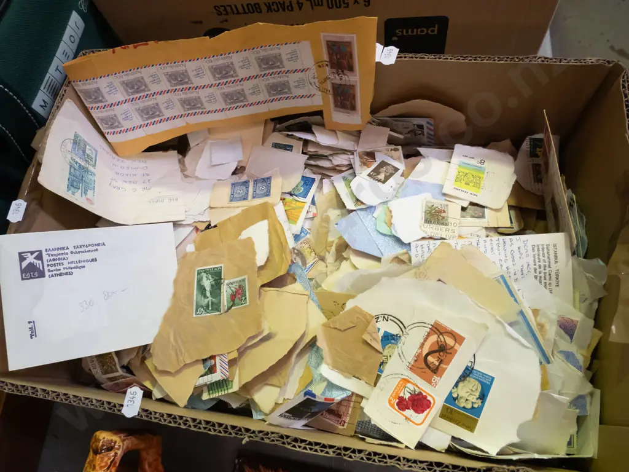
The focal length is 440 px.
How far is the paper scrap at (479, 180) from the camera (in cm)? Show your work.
Edges: (449, 166), (513, 184)
Real span: about 5.2 cm
Span in the image = sqrt((513 - 449)^2 + (184 - 166)^2) = 66 px
Depth = focal length * real span / span in the image = 440 * 5.2 / 66 = 34.7 cm
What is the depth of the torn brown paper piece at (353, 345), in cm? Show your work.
Edges: (354, 305), (354, 378)
Real span: about 5.2 cm
Span in the image = 378 - 305 = 73 px
Depth = focal length * real span / span in the image = 440 * 5.2 / 73 = 31.3 cm
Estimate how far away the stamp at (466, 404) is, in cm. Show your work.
Edges: (479, 370), (455, 425)
Real span: about 4.0 cm
Span in the image = sqrt((479 - 455)^2 + (425 - 370)^2) = 60 px
Depth = focal length * real span / span in the image = 440 * 4.0 / 60 = 29.3 cm
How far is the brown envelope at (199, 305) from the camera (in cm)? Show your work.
Edges: (250, 239), (159, 369)
Real span: about 12.9 cm
Span in the image = sqrt((250 - 159)^2 + (369 - 239)^2) = 159 px
Depth = focal length * real span / span in the image = 440 * 12.9 / 159 = 35.7 cm
